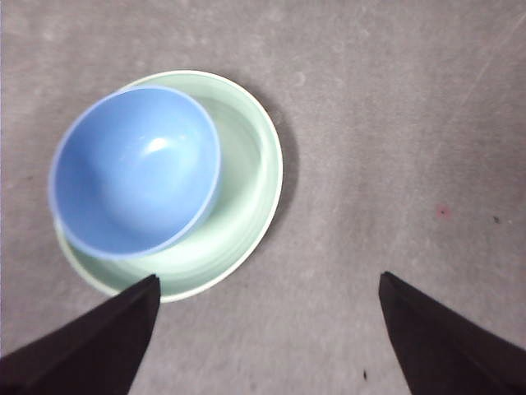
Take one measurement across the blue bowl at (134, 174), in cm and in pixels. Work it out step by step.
Actual size ≈ 13.8 cm
Edge pixels: (52, 214), (216, 131)
Apparent size = sqrt((216 - 52)^2 + (214 - 131)^2) = 184 px
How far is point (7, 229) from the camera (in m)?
0.351
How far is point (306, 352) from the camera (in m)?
0.276
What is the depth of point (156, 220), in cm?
32.1
